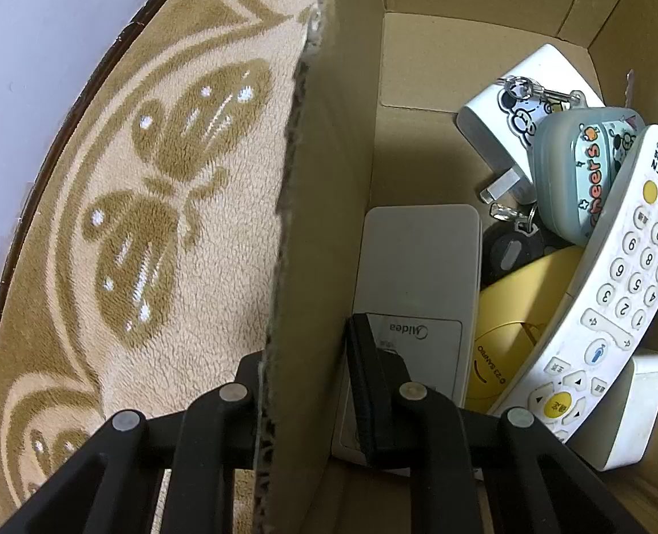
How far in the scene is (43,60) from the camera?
0.58m

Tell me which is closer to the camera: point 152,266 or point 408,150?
point 408,150

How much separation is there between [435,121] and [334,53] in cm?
10.6

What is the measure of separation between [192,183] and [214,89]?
6.8cm

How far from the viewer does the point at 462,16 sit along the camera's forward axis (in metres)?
0.15

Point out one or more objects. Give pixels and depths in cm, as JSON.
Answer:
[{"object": "black fob", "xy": [513, 251], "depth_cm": 13.3}, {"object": "white Midea remote", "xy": [415, 273], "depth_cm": 13.1}, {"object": "open cardboard box", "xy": [323, 181], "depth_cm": 7.2}, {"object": "white plug", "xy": [513, 112], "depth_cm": 12.3}]

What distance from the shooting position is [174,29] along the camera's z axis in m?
0.23

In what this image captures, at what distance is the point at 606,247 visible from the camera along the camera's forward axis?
0.09m

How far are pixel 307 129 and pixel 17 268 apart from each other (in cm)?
33.5

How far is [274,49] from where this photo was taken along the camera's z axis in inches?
7.77

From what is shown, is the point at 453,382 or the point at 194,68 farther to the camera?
the point at 194,68

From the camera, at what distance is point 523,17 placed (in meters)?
0.14

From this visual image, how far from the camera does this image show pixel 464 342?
0.12m

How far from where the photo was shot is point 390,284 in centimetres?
13.3

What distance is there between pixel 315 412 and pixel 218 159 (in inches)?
6.16

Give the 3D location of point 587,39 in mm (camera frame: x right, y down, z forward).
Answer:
(160, -132, 137)

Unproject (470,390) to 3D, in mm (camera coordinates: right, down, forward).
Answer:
(55, 49, 125)

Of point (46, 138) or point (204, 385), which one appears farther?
point (46, 138)
